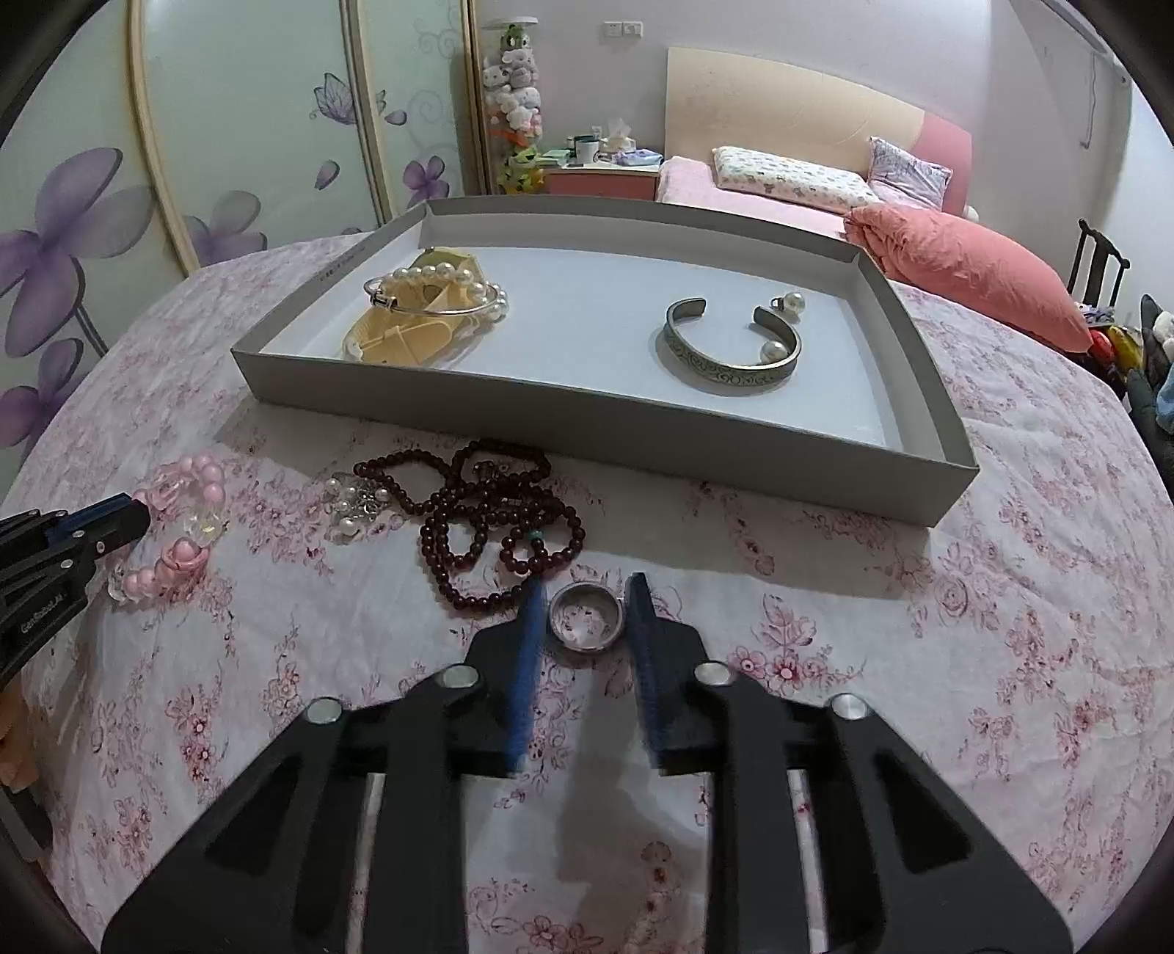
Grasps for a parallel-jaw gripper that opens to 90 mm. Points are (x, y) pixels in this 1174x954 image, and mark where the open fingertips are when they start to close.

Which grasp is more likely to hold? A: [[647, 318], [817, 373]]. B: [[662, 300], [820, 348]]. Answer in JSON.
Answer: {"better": "A", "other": "slips"}

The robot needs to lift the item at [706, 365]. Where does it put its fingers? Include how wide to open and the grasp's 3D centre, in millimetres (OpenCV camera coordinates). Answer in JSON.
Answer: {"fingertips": [[643, 324], [818, 368]], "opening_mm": 89, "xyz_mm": [70, -64, 205]}

